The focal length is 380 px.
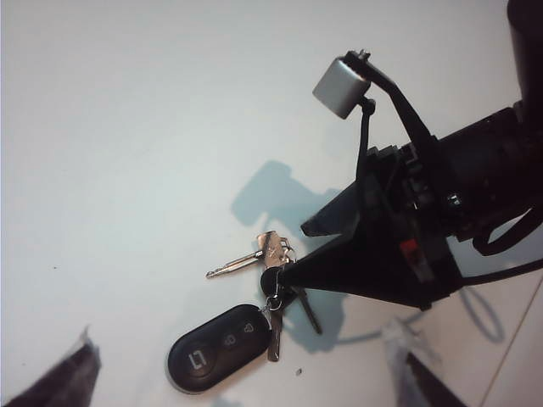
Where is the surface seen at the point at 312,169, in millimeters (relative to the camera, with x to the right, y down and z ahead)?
(32, -34, 367)

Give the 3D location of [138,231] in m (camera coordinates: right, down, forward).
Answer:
(-0.102, 0.020, 0.282)

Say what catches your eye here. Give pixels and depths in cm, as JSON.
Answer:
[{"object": "fob", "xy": [222, 348], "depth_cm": 23.9}]

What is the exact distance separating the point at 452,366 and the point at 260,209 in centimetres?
19.1

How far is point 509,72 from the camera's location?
0.598m

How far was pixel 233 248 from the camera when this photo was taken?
29.6cm

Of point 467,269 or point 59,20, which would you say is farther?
point 59,20

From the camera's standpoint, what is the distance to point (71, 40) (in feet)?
1.225

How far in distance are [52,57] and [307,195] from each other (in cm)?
26.6

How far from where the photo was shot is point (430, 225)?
0.181m

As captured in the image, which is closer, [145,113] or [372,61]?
[145,113]

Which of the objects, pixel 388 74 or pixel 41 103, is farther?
pixel 388 74

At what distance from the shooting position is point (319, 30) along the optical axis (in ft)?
1.684

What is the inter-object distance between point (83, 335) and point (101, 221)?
0.264 feet

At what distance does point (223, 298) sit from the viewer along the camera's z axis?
27.1 centimetres

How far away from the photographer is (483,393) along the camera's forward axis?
0.286m

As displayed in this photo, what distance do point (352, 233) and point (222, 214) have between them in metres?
0.138

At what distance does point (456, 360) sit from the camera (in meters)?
0.295
